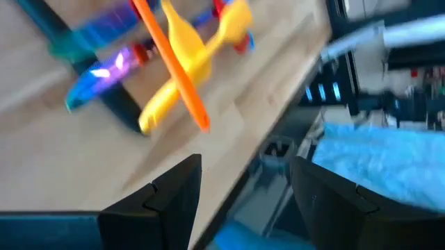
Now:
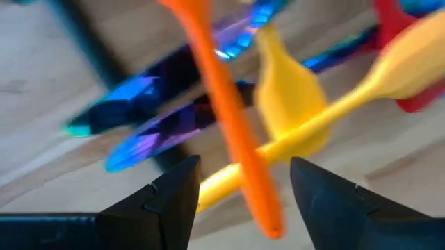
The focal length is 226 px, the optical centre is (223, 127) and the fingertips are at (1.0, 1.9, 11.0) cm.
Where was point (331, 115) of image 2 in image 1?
[209, 50]
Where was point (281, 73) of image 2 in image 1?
[178, 26]
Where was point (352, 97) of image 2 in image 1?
[216, 40]
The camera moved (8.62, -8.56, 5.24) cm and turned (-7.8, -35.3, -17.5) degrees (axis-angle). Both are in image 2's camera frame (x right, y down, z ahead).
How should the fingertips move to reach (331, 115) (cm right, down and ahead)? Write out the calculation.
Same point in image 1: (209, 50)
Lens distortion: small
Corrected for the turn = (209, 50) rotated by (7.8, 35.3, 17.5) degrees = (405, 16)
Shift in y = 16 - 115 = -99 px
Pixels from centre = 16 - 127 = -111 px
Depth = (focal length * move down - pixels from centre * move ahead) / shift = (226 * (-8.56) - (-111) * 5.24) / (-99) = (-1934.56 - (-581.64)) / (-99) = -1352.92 / (-99) = 13.7 cm
Right of the camera = (x - centre x) * depth / focal length = (331 - 223) * 13.7 / 226 = 6.5 cm
Down from the camera = (y - centre y) * depth / focal length = (115 - 127) * 13.7 / 226 = -0.7 cm
Offset = (right, down, depth) - fingertips = (6.5, -0.7, 13.7) - (1.0, 1.9, 11.0) = (5.5, -2.6, 2.7) cm
Is that point where the fingertips would close? no
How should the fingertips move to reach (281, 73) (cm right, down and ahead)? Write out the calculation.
Same point in image 1: (178, 26)
Lens distortion: small
Corrected for the turn = (178, 26) rotated by (7.8, 35.3, 17.5) degrees = (372, -17)
Shift in x = 372 - 281 = 91 px
Pixels from centre = 372 - 223 = 149 px
Depth = (focal length * move right - pixels from centre * move ahead) / shift = (226 * 8.62 - 149 * 5.24) / 91 = (1948.12 - 780.76) / 91 = 1167.36 / 91 = 12.8 cm
Right of the camera = (x - centre x) * depth / focal length = (281 - 223) * 12.8 / 226 = 3.3 cm
Down from the camera = (y - centre y) * depth / focal length = (73 - 127) * 12.8 / 226 = -3.1 cm
Offset = (right, down, depth) - fingertips = (3.3, -3.1, 12.8) - (1.0, 1.9, 11.0) = (2.3, -5.0, 1.8) cm
Is that point where the fingertips would close? no
